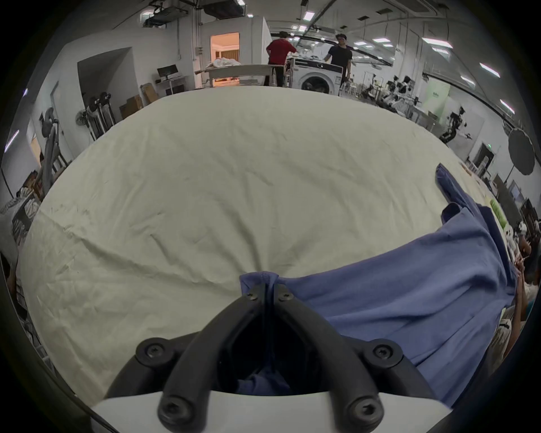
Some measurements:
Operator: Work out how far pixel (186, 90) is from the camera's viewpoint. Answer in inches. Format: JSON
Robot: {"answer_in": 161.3}
